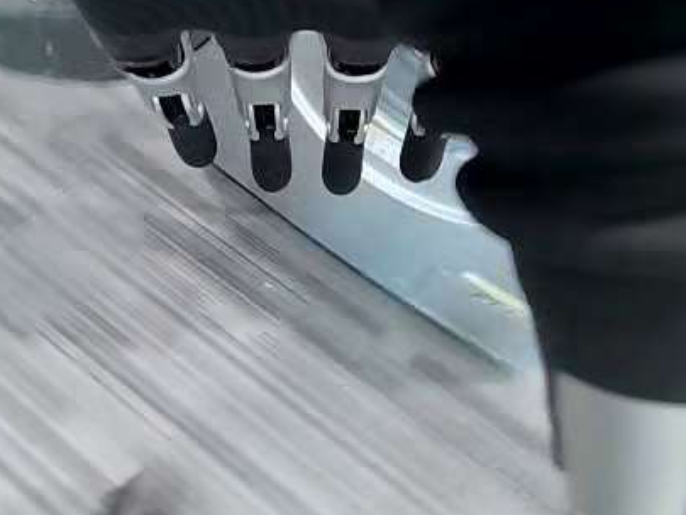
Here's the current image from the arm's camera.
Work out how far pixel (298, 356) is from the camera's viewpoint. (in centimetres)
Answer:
60.8 cm
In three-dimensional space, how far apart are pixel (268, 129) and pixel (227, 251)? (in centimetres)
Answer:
48.6 cm
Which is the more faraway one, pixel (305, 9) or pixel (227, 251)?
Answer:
Pixel (227, 251)
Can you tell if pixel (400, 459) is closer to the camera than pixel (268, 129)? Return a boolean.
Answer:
False
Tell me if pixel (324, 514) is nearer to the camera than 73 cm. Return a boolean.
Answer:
True
